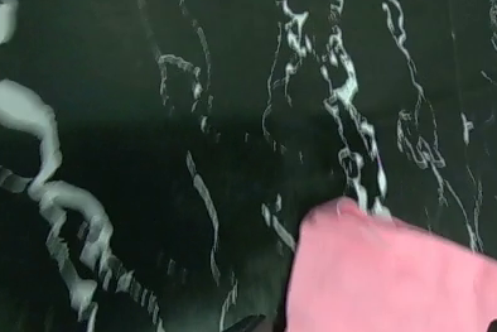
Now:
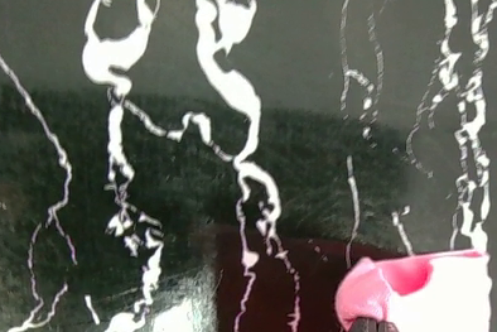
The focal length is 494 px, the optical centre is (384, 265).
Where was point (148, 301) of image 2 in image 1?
out of view
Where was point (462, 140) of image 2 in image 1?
[334, 109]
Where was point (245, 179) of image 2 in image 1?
[54, 201]
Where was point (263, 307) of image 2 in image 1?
out of view
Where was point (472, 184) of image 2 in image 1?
[358, 157]
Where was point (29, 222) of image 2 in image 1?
out of view
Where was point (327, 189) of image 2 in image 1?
[167, 195]
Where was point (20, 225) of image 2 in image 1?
out of view
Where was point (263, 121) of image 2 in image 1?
[62, 132]
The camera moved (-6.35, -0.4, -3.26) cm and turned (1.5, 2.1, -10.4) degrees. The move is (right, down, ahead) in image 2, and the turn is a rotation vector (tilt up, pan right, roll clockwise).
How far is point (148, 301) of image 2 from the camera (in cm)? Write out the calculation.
In image 1: out of view, so can't triangulate
Depth ~ 19.5 cm
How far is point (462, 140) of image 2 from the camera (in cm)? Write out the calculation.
In image 1: (334, 109)
Lens distortion: small
Without the rotation = (334, 109) rotated by (-1.5, -2.1, 10.4) degrees = (344, 115)
Parallax in x = 344 - 462 = -118 px
Pixels from centre = 344 - 384 = -40 px
Depth = (focal length * move right - pixels from centre * move ahead) / parallax = (494 * (-6.35) - (-40) * (-3.26)) / (-118) = (-3136.9 - 130.4) / (-118) = -3267.3 / (-118) = 27.7 cm
